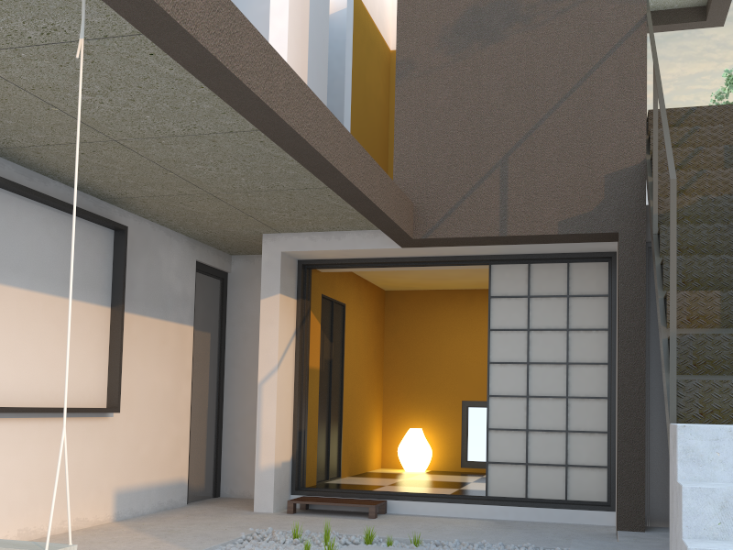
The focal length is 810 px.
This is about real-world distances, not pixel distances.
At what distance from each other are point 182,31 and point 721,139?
393 cm

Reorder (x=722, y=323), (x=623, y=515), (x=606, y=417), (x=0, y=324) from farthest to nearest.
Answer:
(x=606, y=417) → (x=623, y=515) → (x=0, y=324) → (x=722, y=323)

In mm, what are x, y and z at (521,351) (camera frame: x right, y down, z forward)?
(1212, 595, 6251)

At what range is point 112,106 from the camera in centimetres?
386

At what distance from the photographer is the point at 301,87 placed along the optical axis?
3.75 m

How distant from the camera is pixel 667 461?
549 cm

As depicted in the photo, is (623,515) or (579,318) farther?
(579,318)

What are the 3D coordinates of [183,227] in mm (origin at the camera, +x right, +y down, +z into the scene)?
(-1412, -358, 6375)

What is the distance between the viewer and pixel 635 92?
5.56 m

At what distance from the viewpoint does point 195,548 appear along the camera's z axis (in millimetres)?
4534

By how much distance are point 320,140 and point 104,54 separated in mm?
1067

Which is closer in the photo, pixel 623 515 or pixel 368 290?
pixel 623 515

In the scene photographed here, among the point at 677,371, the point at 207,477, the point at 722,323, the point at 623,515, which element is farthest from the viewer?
the point at 207,477

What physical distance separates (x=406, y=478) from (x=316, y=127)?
489 centimetres

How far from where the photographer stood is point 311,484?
695 centimetres

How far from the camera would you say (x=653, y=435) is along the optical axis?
18.2 feet

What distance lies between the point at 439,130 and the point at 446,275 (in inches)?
103

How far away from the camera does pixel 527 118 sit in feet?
18.8

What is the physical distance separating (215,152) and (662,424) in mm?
3512

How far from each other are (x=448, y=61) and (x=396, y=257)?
60.3 inches

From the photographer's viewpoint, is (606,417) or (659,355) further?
(606,417)

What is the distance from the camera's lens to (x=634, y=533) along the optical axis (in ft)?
16.4

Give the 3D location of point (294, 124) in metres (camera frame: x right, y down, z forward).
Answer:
(-0.31, -0.66, 3.65)
